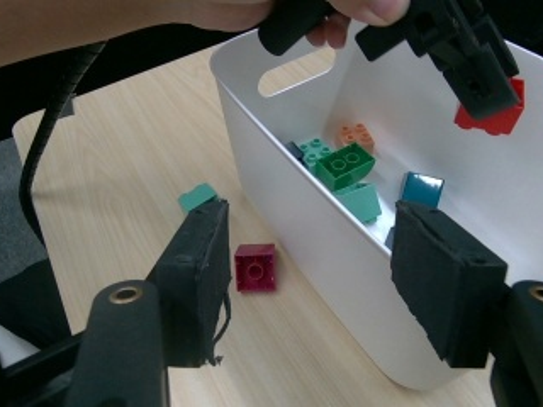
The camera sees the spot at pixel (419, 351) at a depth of 19cm.
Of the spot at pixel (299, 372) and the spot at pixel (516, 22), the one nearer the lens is the spot at pixel (299, 372).
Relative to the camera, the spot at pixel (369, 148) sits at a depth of 37cm.
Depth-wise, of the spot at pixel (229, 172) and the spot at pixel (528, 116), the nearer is the spot at pixel (528, 116).
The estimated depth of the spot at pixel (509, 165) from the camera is 28cm.
